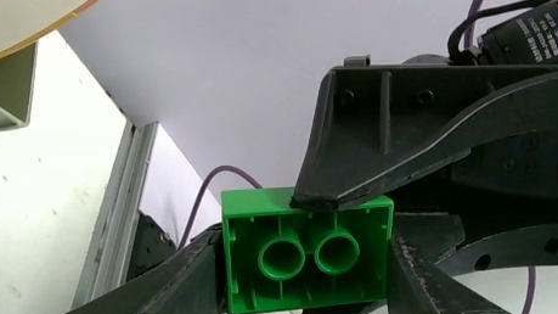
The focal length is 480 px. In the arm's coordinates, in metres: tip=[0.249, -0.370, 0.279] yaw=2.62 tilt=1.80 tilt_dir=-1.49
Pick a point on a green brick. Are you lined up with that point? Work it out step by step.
Green brick: at (292, 258)
Where the gripper would land if it went straight down: left of the picture
Gap right in the picture: about -0.003 m
Gap up in the picture: about -0.015 m
Picture right, in the arm's axes = (cos(yaw), sin(yaw)) = (cos(2.62), sin(2.62)) = (-0.867, 0.498)
Picture up, in the arm's axes = (-sin(yaw), cos(yaw)) = (-0.498, -0.867)
Move = gap right * picture right + gap up * picture up = -0.003 * (-0.867, 0.498) + (-0.015) * (-0.498, -0.867) = (0.010, 0.012) m
New position = tip + move = (0.249, -0.370) + (0.010, 0.012) = (0.259, -0.358) m
Length of the move = sqrt(0.010^2 + 0.012^2) = 0.016 m
Lined up (within 0.02 m)? 0.016 < 0.02, so yes
